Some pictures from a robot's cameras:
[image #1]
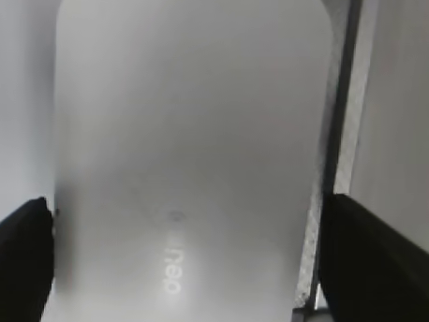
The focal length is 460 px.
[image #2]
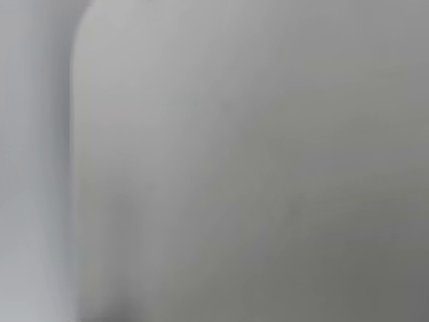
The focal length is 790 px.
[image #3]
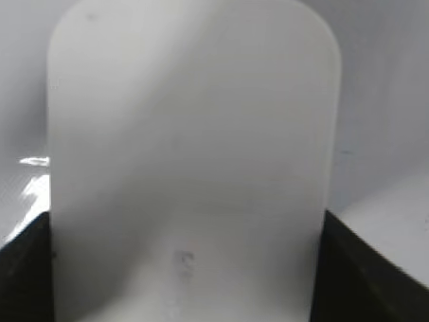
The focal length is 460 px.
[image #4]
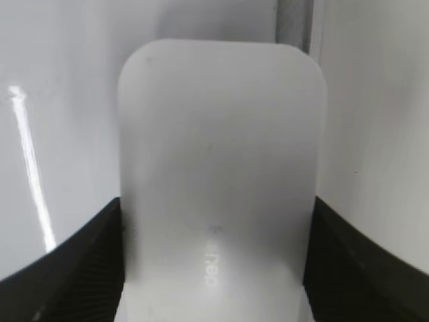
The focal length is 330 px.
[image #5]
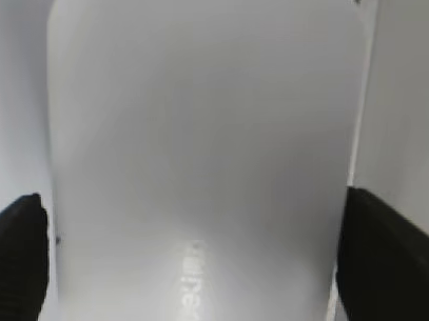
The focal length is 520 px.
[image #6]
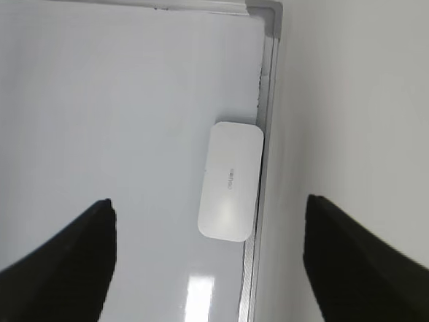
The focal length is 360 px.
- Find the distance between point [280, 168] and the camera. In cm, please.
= 43.8
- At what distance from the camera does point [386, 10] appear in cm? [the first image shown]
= 13.6
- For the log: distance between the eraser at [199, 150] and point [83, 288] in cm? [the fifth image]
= 4.2
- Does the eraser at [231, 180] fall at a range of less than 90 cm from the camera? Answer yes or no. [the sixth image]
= Yes.
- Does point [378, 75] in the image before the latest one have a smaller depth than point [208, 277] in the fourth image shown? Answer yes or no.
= No.
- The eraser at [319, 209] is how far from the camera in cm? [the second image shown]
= 9.7
